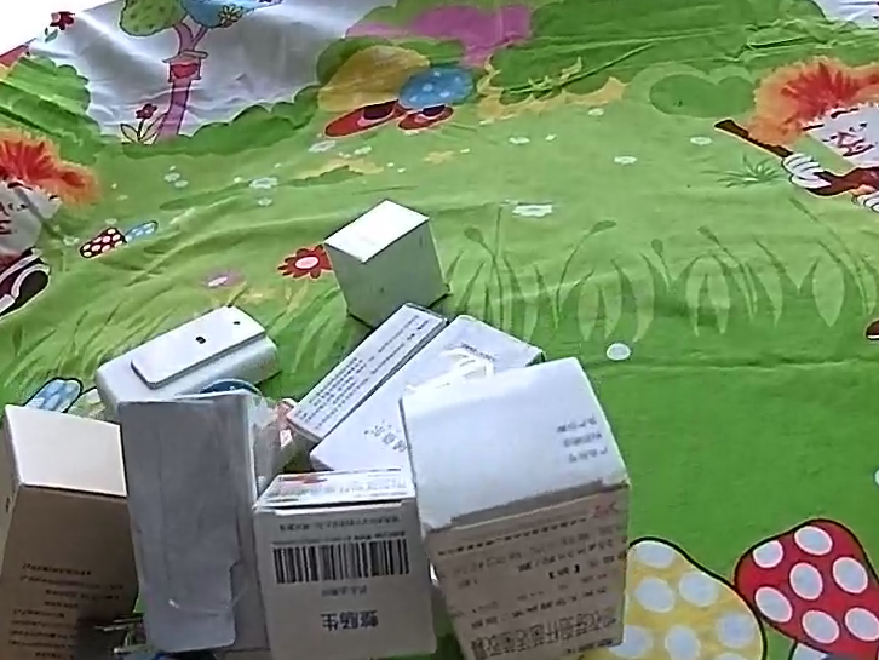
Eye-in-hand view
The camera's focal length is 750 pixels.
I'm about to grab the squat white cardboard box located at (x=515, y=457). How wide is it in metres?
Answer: Close to 0.039 meters.
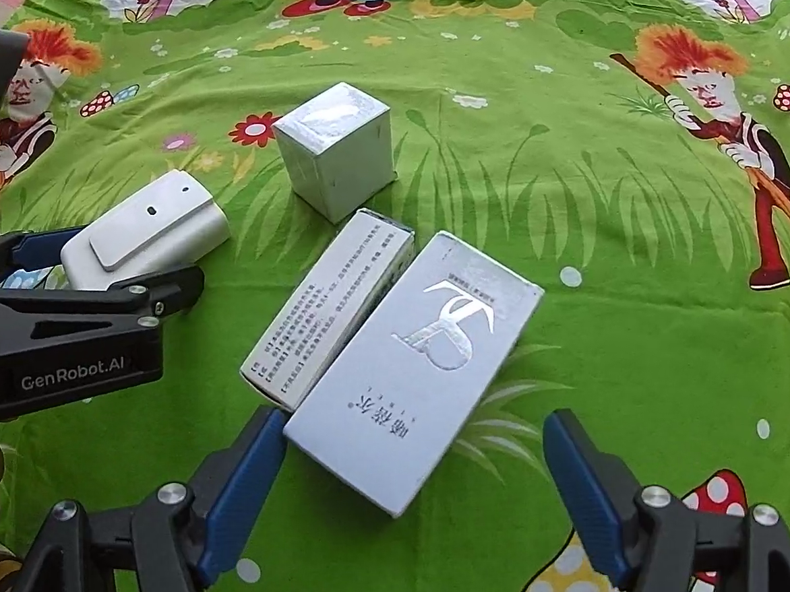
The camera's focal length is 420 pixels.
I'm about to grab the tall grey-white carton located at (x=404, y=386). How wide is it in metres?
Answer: Close to 0.041 meters.
